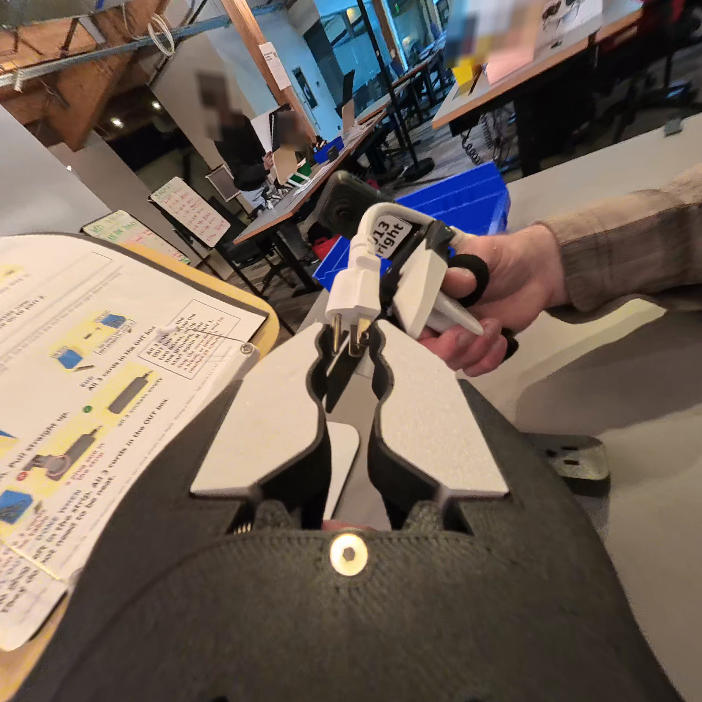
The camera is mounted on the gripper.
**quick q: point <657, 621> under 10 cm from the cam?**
no

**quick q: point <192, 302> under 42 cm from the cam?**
yes

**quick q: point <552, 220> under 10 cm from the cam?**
no

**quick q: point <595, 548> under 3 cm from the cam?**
no

